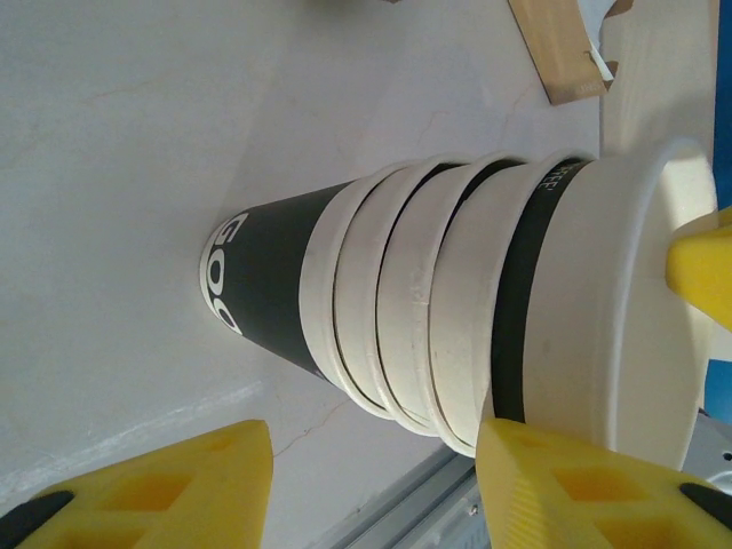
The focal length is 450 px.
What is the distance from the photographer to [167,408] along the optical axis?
201 mm

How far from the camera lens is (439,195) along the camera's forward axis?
107 millimetres

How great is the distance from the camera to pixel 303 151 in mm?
251

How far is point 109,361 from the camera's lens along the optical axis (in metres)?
0.18

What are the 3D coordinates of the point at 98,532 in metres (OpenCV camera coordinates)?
(-0.035, 0.034, 0.058)

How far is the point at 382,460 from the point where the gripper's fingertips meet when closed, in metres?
0.24

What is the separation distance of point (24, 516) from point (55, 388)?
0.438 feet

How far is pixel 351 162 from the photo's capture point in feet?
0.91

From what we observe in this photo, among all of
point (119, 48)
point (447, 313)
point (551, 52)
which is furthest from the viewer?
point (551, 52)

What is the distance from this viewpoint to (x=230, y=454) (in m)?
0.07

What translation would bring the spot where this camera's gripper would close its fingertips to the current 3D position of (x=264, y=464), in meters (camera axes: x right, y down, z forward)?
(-0.022, 0.003, -0.005)

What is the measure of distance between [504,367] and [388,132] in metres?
0.24

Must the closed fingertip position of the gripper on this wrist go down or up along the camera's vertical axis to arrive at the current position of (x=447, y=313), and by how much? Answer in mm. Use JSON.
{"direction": "up", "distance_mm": 26}

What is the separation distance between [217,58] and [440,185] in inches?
6.16

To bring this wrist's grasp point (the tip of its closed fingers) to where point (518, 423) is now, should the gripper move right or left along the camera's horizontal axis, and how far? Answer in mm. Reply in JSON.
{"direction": "right", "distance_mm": 28}

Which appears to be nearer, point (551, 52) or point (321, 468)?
point (321, 468)

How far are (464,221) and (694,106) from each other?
0.69 m

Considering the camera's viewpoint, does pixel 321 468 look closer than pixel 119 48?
No

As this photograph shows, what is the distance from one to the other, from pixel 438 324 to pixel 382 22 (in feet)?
0.87

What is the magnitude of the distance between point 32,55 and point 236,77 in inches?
3.27

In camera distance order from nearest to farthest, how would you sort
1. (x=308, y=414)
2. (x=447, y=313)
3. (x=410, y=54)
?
(x=447, y=313)
(x=308, y=414)
(x=410, y=54)

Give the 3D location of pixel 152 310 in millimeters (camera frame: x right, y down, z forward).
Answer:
(-93, 16, 194)

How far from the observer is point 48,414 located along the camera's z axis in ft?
0.55

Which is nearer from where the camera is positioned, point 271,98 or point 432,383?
point 432,383

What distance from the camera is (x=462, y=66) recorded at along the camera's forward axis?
0.37m

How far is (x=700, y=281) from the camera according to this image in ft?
0.39

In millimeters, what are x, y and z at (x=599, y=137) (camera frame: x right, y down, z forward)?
(332, -194, 635)
